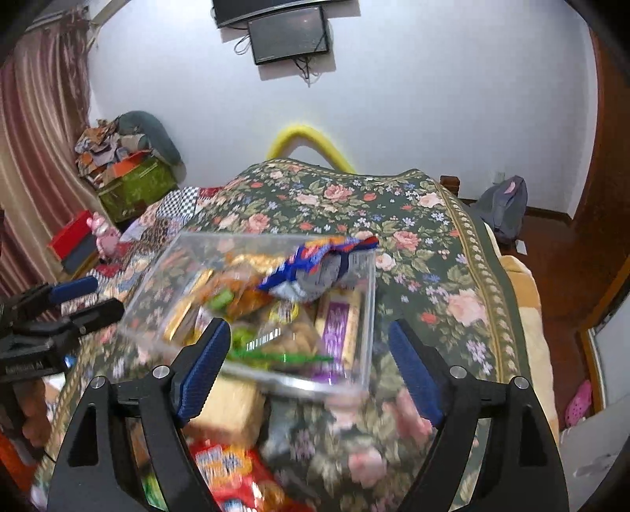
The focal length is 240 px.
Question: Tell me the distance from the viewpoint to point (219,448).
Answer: about 15.6 centimetres

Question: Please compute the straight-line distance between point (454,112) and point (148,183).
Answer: about 190.3 centimetres

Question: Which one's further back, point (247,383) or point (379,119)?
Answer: point (379,119)

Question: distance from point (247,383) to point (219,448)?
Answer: about 6.9 centimetres

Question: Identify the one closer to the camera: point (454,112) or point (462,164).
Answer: point (454,112)

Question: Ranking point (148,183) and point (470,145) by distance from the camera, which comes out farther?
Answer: point (148,183)

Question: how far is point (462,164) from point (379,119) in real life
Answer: about 56.9 centimetres

